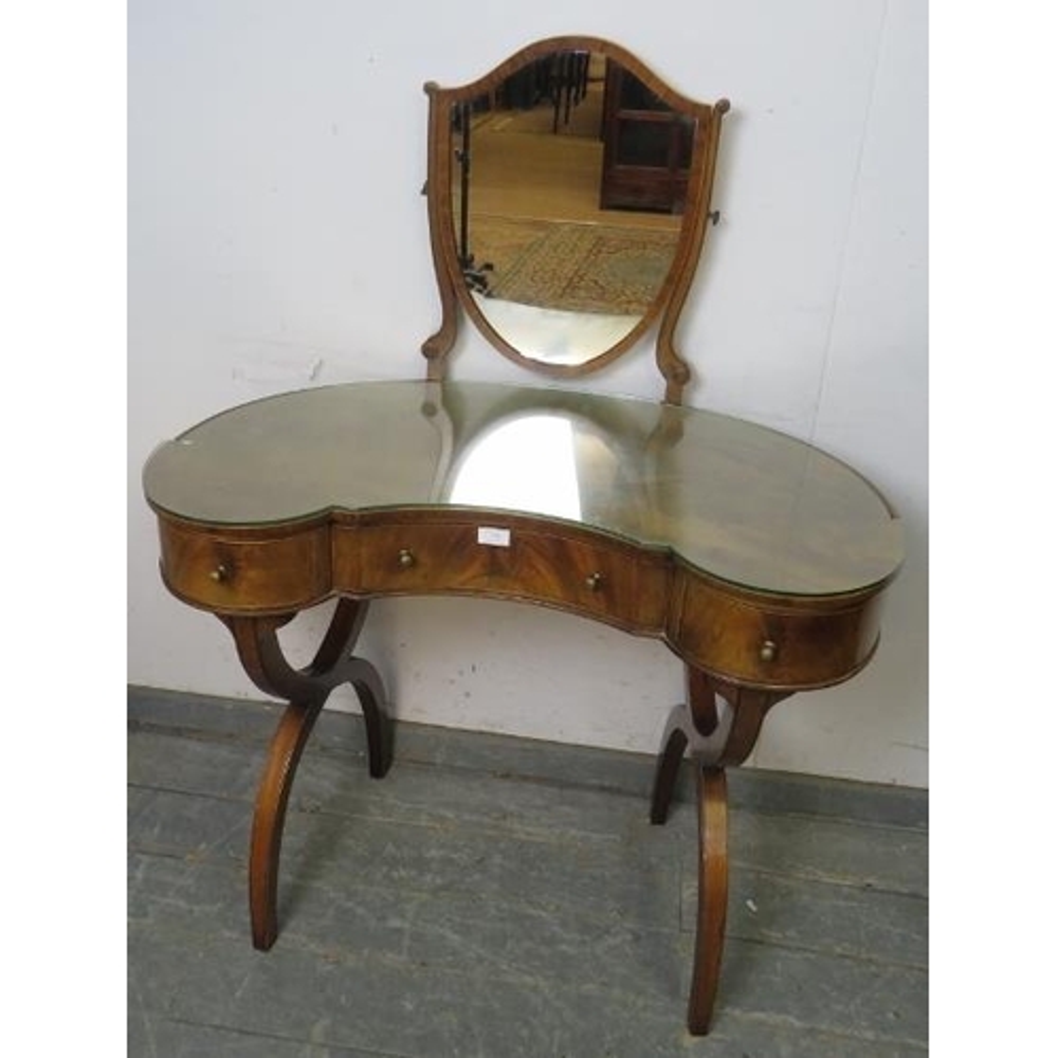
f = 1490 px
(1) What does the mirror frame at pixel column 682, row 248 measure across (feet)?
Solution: 1.5 feet
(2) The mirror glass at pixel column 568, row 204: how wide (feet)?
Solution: 1.4 feet
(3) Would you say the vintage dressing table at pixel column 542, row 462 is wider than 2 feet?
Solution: yes
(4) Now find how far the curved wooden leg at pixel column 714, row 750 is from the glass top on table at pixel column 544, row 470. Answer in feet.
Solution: 1.6 feet
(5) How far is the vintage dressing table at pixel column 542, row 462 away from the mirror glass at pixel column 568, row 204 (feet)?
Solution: 1.3 feet
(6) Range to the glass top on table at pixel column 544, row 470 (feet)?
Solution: 6.9 feet
